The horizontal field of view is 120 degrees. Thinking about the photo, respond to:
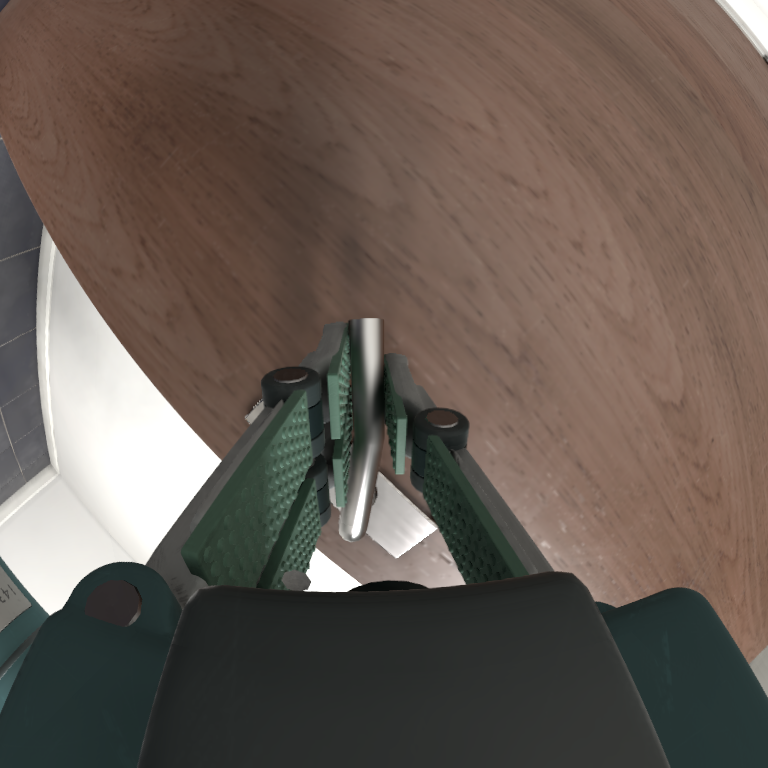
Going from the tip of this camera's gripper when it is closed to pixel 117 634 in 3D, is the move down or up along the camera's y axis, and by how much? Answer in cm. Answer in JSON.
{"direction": "down", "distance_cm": 2.8}

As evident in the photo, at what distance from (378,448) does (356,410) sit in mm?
21

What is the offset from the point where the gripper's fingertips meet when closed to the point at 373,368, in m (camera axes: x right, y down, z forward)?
(0.003, -0.012, -0.009)

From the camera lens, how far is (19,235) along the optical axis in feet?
2.032

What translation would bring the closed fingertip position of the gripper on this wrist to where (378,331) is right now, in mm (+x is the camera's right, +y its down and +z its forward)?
(6, -29, -9)

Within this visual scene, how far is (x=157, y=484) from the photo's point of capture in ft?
3.453

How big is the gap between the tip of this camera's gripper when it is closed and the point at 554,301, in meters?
0.140

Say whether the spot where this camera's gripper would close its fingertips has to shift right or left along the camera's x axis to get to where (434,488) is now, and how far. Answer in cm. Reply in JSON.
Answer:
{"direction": "right", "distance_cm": 2.5}

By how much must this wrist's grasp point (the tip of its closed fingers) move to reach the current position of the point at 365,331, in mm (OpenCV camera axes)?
(0, -29, -12)

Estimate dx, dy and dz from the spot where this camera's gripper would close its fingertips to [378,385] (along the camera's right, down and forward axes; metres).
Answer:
(0.006, -0.005, -0.007)

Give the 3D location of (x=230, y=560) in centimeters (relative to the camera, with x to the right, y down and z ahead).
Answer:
(-2.9, 3.4, 6.0)

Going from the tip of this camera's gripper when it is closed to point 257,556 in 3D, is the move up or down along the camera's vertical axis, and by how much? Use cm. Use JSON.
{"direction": "down", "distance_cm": 3.4}

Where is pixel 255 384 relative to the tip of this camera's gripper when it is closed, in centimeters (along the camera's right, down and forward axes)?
(-7.6, -0.5, 5.7)

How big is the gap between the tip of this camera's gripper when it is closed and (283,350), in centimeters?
8.1

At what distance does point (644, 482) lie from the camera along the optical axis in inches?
9.54

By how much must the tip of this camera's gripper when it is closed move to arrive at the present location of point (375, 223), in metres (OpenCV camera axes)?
(0.003, -0.104, 0.036)

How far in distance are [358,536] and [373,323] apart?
110 mm

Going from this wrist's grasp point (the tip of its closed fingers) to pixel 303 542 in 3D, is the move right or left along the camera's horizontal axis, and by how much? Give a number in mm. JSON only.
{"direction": "left", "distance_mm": 17}

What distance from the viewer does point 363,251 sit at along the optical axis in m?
0.215
